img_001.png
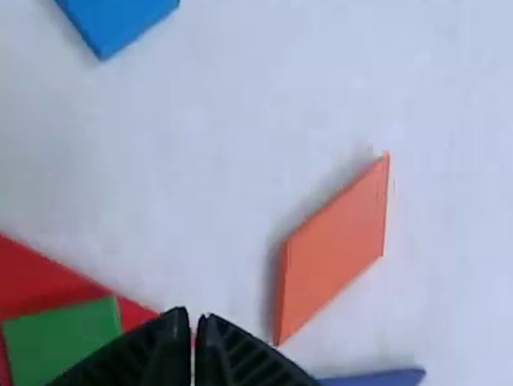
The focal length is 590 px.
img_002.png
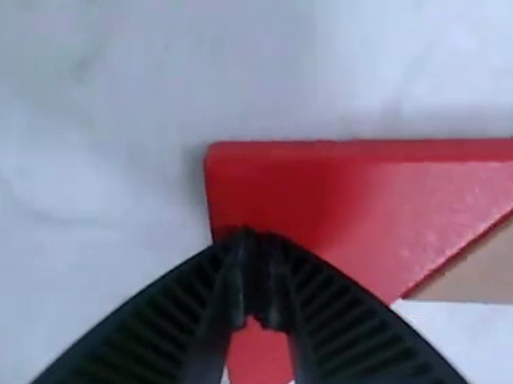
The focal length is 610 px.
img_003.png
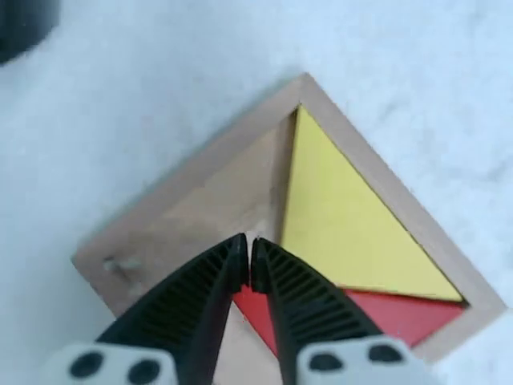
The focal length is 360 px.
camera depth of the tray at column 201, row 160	6.3in.
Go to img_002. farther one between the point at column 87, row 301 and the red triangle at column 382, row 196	The point at column 87, row 301.
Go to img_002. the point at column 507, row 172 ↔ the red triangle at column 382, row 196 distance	1.0in.
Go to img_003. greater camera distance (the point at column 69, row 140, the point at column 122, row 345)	The point at column 69, row 140.
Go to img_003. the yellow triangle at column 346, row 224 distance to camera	6.2in.
